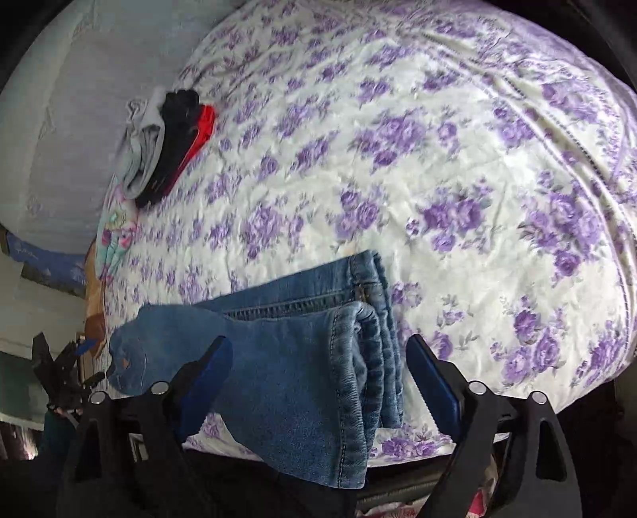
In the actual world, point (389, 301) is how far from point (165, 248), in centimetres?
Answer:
around 46.6 centimeters
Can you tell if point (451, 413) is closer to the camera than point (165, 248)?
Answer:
yes
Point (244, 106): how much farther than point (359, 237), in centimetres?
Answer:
around 19.3 centimeters
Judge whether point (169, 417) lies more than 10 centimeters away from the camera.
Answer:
no
